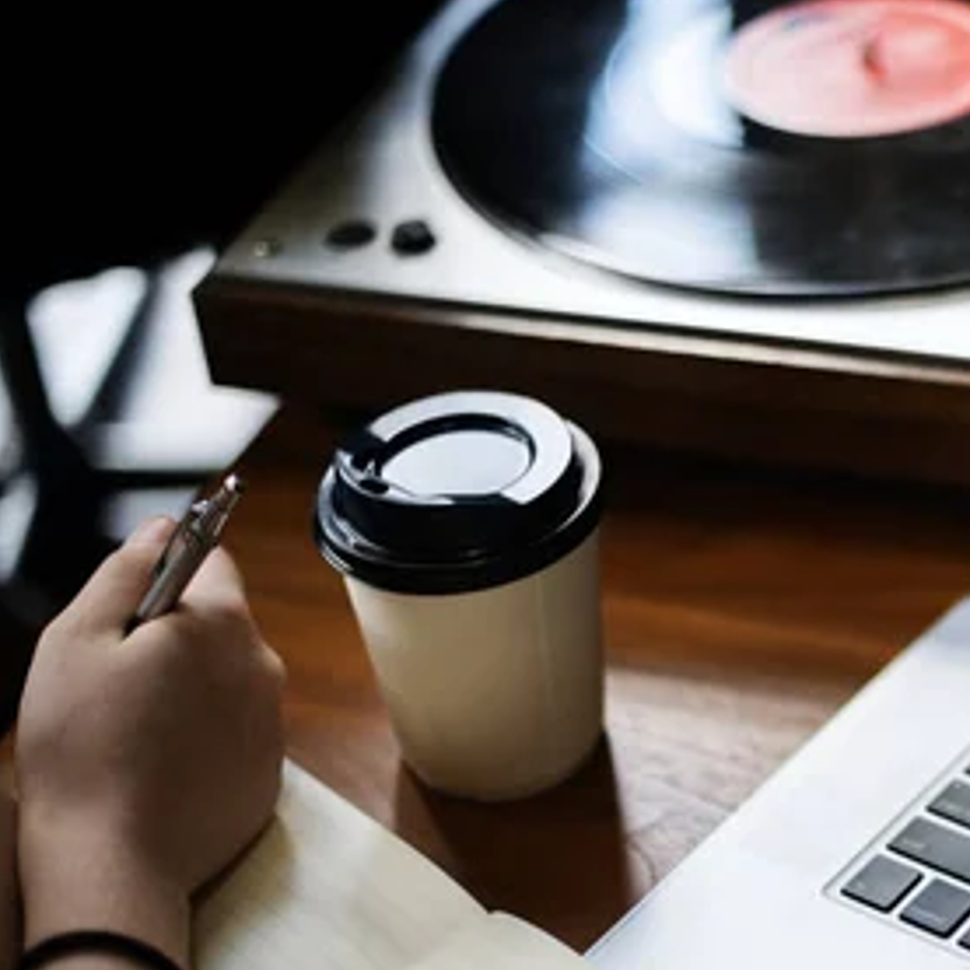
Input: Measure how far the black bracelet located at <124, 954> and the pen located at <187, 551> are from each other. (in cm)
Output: 12.6
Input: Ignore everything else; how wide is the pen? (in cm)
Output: 1.0
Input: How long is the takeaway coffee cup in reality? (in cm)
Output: 10.8
